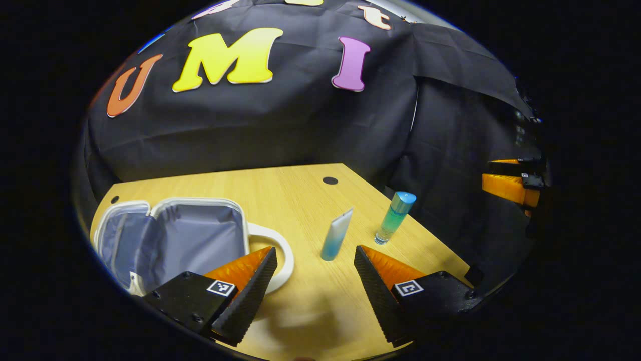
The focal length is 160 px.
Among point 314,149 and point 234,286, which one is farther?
point 314,149

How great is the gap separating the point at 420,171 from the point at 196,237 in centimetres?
85.6

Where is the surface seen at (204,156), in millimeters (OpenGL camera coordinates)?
(-400, 101, -436)

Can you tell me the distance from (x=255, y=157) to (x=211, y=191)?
21.2cm

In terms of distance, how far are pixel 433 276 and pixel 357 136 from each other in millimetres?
653

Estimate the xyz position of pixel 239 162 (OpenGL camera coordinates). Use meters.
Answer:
(-0.286, 0.082, -0.512)

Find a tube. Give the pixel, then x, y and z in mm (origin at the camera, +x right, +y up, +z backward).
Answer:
[336,234], at (24, -84, -213)

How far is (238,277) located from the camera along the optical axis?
0.077 metres

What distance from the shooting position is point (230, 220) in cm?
28.3

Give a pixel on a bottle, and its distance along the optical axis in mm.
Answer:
[394,216], 260 mm

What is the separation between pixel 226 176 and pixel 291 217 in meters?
0.301

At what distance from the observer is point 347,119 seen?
58.8 centimetres

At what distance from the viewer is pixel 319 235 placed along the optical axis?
12.29 inches

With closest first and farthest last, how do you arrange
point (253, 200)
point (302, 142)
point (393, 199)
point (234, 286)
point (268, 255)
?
point (234, 286) < point (268, 255) < point (393, 199) < point (253, 200) < point (302, 142)

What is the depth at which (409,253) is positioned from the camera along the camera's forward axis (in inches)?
10.92

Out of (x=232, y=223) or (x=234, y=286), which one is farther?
(x=232, y=223)

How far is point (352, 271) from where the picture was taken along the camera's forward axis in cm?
23.8

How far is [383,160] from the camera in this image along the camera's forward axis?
2.501ft

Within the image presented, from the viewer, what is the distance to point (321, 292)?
19.4 centimetres

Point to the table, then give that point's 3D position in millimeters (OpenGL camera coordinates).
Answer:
(300, 200), at (-51, -55, -414)

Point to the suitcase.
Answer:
[170,240]
